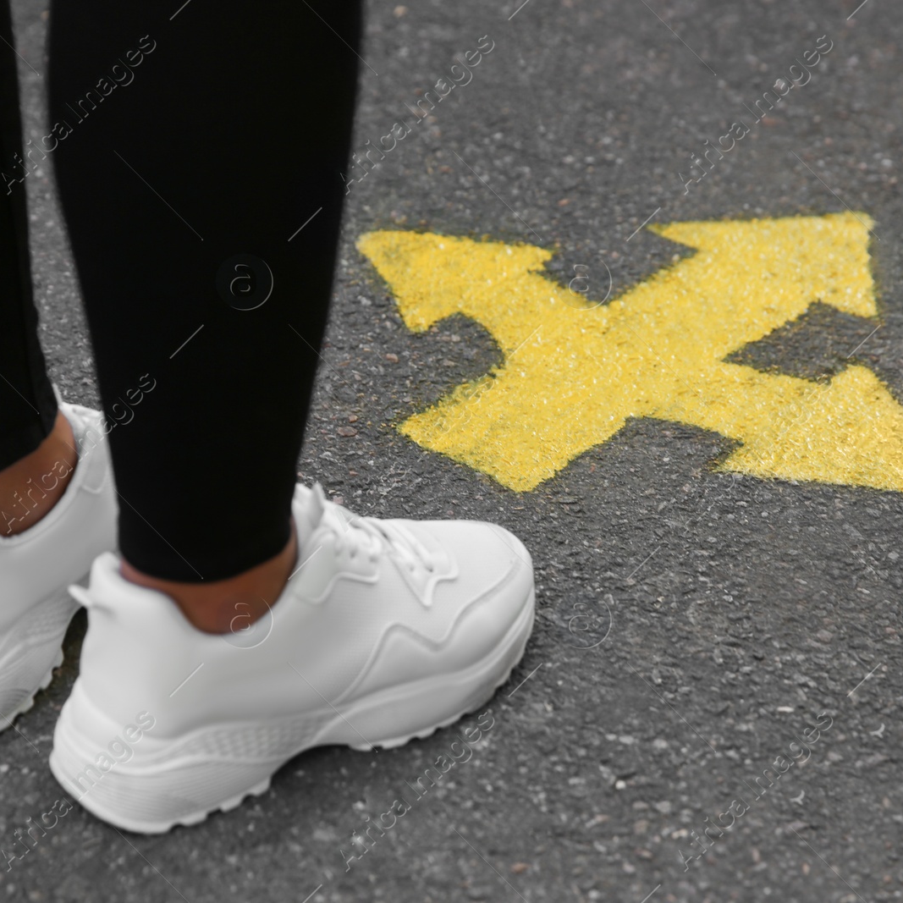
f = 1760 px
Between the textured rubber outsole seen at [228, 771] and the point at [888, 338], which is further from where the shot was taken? the point at [888, 338]
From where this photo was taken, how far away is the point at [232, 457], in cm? 72.8 centimetres
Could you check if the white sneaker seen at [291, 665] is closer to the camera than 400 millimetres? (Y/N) N
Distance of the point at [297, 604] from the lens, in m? 0.794 metres
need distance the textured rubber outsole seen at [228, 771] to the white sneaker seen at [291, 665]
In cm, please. 5.9 centimetres
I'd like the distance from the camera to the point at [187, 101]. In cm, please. 65.9 centimetres
